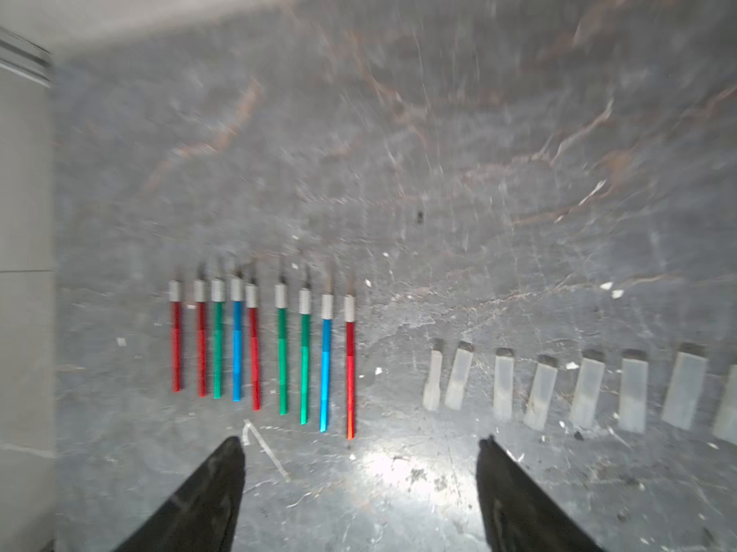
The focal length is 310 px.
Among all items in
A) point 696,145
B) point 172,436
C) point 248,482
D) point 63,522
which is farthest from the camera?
point 63,522

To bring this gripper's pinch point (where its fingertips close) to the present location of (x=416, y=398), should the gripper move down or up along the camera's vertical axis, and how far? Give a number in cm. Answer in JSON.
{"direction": "down", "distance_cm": 4.2}

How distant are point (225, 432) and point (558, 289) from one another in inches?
13.10

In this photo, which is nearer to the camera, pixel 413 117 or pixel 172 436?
pixel 413 117

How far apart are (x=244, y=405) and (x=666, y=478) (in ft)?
1.097

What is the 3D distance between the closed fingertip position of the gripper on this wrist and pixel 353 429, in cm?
19.0

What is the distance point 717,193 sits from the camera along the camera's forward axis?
18.4cm

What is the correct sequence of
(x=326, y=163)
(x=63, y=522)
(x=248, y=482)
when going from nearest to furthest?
(x=326, y=163) < (x=248, y=482) < (x=63, y=522)

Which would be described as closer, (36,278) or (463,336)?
(463,336)

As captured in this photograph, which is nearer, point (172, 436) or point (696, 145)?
point (696, 145)

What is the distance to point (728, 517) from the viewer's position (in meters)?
0.189

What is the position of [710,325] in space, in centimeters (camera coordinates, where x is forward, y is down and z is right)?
(18.7, 2.8, 20.3)

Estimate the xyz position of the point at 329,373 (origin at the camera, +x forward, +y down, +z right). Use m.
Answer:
(0.272, 0.080, -0.035)

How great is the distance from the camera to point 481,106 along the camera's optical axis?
8.81 inches

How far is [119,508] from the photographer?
0.392 metres

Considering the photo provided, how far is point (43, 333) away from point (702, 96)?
78.8 cm

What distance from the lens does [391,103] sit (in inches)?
9.66

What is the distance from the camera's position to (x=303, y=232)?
0.914 feet

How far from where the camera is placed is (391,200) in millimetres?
250

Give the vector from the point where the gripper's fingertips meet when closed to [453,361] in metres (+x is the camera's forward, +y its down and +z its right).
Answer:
(0.145, 0.011, 0.066)

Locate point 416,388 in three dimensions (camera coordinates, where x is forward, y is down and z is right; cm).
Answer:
(25.0, 8.5, 3.8)

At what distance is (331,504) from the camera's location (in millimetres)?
283

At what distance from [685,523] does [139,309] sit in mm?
506

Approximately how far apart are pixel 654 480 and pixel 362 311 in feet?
0.718

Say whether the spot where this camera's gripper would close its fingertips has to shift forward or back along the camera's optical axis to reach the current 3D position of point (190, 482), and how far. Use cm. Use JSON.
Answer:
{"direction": "back", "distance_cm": 2.1}

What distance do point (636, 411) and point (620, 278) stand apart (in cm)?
8.0

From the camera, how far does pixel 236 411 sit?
1.038ft
